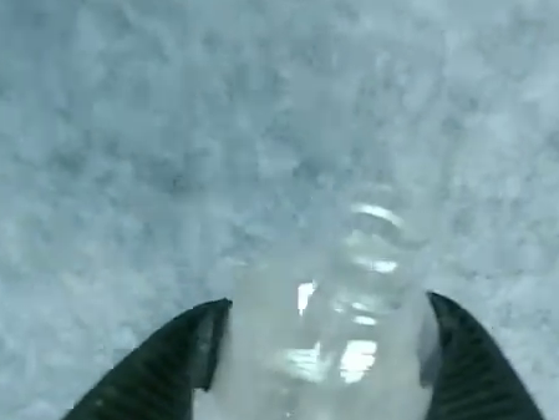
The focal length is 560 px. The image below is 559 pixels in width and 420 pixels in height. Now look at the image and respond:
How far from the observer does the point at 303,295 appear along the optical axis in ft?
0.414

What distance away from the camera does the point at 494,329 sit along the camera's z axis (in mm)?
133

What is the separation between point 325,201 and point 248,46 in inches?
1.40

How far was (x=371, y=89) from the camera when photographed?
108 mm

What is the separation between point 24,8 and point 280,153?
0.055 m

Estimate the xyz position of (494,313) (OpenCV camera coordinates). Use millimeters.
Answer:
(51, 24, 131)

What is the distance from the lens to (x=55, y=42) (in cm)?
11.0

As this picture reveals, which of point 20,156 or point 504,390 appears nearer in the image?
point 504,390

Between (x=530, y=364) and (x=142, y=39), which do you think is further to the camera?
(x=530, y=364)

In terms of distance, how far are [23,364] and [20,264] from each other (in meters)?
0.031

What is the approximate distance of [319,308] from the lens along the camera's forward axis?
12.6cm

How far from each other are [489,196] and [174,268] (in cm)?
7.2

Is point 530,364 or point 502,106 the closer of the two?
point 502,106

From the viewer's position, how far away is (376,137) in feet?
0.369

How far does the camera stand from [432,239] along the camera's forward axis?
12.3cm

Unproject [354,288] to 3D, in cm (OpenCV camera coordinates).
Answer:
(1.7, 1.7, 12.4)

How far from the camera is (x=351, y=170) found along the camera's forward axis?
0.382 feet
